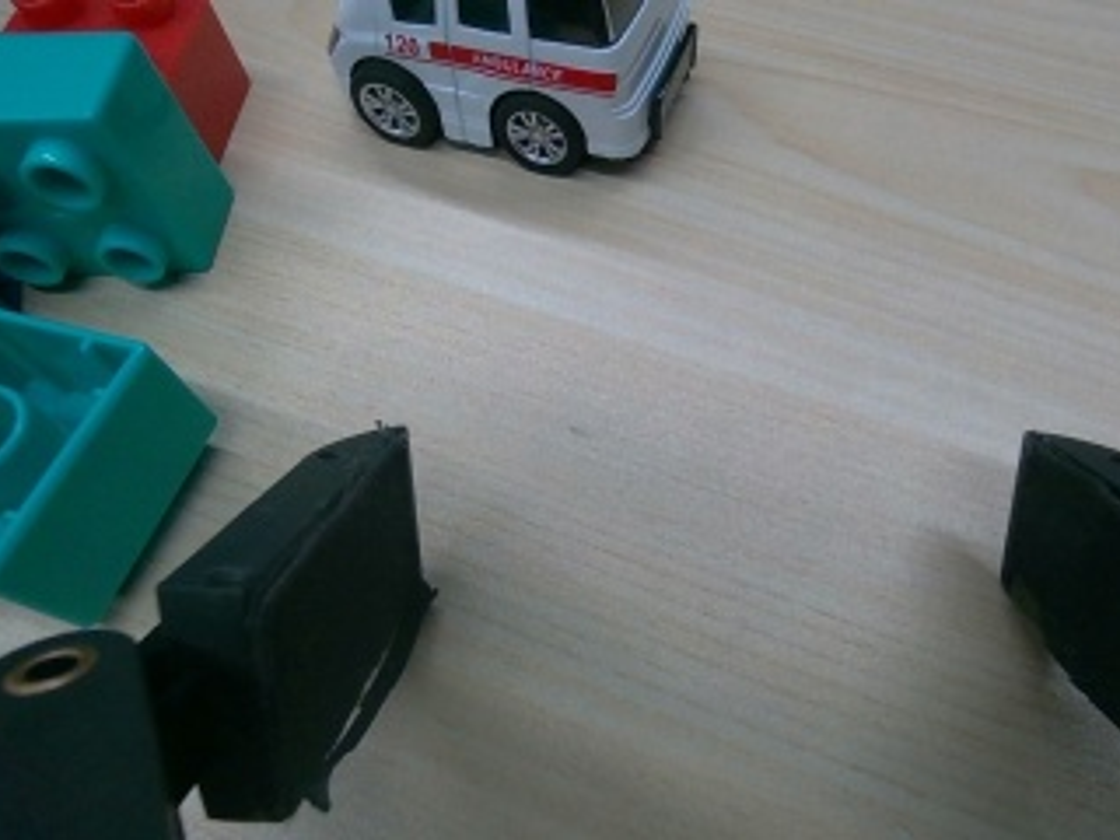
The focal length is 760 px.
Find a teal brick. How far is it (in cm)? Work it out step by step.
Location: (36, 449)
Edges: (5, 597), (73, 325)
Span in the image = √((73 - 5)² + (597 - 325)²) = 280 px
Real span ≈ 3.2 cm
Distance = focal length · real span / span in the image = 760 · 3.2 / 280 = 8.7 cm
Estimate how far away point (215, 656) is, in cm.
5.7
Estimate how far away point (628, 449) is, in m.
0.11
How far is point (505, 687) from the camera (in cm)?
9.6
